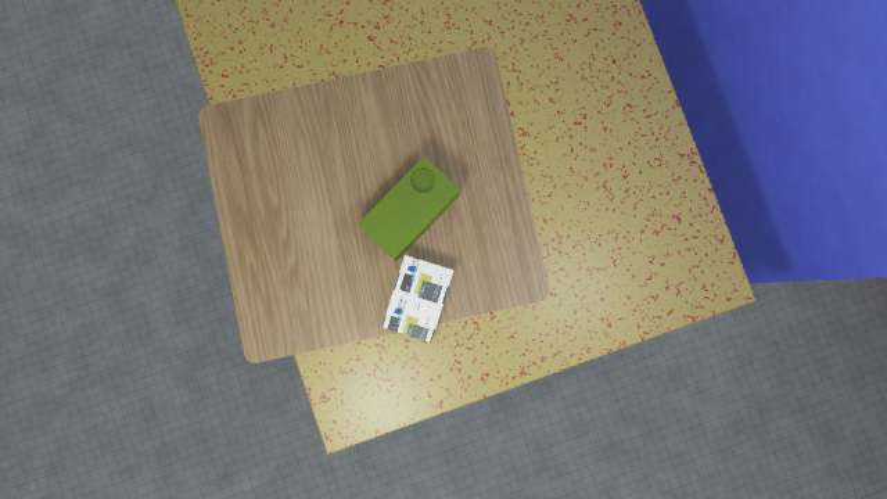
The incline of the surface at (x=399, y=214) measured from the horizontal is 0 deg.
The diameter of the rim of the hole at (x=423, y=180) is 0.032 m.
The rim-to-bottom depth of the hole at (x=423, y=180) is 0.008 m.
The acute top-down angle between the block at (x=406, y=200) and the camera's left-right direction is 46 deg.
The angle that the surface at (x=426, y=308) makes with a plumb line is 90 deg.
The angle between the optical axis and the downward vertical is 4 deg.
